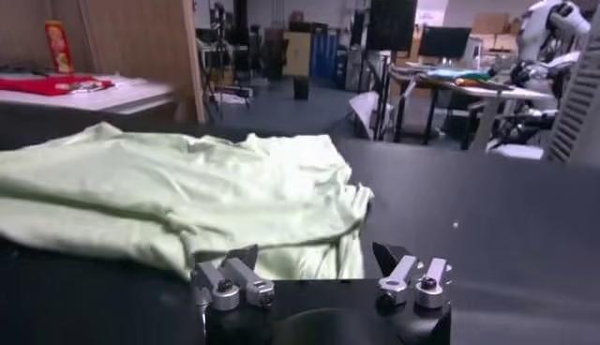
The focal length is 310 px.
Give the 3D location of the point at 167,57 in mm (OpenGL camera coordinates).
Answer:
(-662, 591, -1509)

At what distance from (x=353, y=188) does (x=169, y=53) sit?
1459 mm

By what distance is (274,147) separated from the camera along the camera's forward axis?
1.825 ft

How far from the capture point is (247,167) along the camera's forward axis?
46.0 centimetres

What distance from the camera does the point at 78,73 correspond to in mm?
1388

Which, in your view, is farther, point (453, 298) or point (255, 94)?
point (255, 94)

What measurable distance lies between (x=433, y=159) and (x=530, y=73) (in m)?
2.15

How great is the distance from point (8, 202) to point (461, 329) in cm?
47.2

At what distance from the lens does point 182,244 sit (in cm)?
28.1

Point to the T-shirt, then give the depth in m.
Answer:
[179, 201], 0.359 m

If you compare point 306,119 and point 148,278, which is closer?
point 148,278

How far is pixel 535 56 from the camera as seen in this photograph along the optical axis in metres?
2.24

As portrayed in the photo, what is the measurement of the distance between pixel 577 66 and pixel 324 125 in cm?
283.7

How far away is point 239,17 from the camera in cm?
675.4

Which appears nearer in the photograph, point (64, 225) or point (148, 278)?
point (148, 278)

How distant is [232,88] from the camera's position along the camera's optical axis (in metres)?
5.11

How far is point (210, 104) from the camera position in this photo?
14.425 ft

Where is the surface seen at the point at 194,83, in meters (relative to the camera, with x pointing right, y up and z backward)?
(-0.397, 0.347, -1.137)
